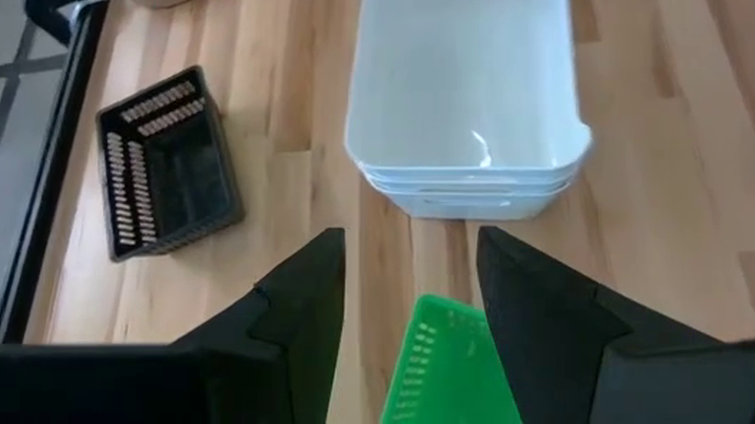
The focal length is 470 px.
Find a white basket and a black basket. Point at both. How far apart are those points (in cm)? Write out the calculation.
White basket: pixel (464, 100), depth ≈ 39.4 cm
Black basket: pixel (172, 196), depth ≈ 43.7 cm
Gap across the image ≈ 28.0 cm
Depth gap = 43.7 − 39.4 = 4.3 cm
Total distance = √(gap across the image² + depth gap²) = √(28.0² + 4.3²) = 28.3 cm
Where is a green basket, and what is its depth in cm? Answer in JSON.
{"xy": [449, 387], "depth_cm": 32.2}
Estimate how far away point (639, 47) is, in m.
0.39
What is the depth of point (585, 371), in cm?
6.2
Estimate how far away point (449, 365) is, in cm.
32.6
